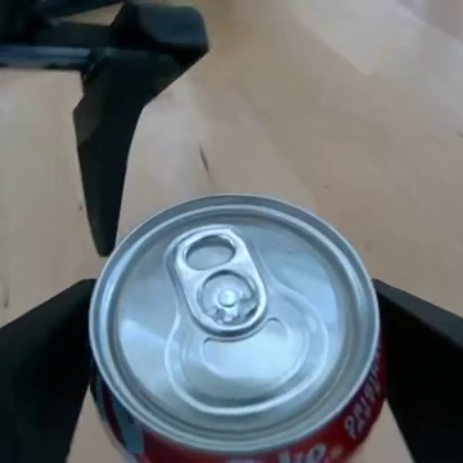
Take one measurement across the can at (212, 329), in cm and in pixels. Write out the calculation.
Actual span: about 5.5 cm
Endpoints: (90, 329), (378, 329)
Apparent span = 378 - 90 = 288 px
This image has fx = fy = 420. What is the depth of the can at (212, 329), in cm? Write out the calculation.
Depth = focal length * actual span / apparent span = 420 * 5.5 / 288 = 8.0 cm
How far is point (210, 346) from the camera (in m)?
0.08
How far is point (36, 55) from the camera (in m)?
0.15
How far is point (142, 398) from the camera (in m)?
0.07
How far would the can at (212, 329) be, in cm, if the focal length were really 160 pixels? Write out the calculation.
Depth = focal length * actual span / apparent span = 160 * 5.5 / 288 = 3.1 cm
